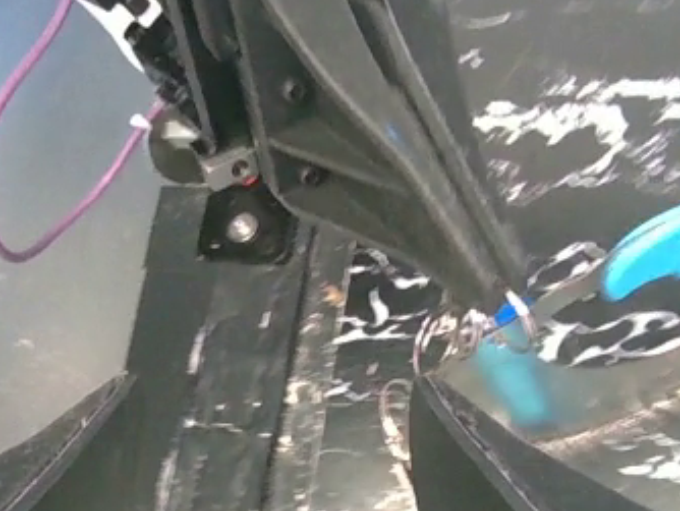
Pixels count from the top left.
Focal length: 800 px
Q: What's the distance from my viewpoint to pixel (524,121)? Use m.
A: I'd say 0.520 m.
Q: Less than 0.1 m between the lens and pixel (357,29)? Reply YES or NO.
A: NO
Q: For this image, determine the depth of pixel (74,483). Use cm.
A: About 9.5 cm.
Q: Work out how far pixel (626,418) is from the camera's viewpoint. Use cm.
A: It's 44.0 cm away.
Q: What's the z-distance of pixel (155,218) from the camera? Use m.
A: It's 0.583 m away.
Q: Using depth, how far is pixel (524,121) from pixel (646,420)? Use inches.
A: Approximately 7.8 in.
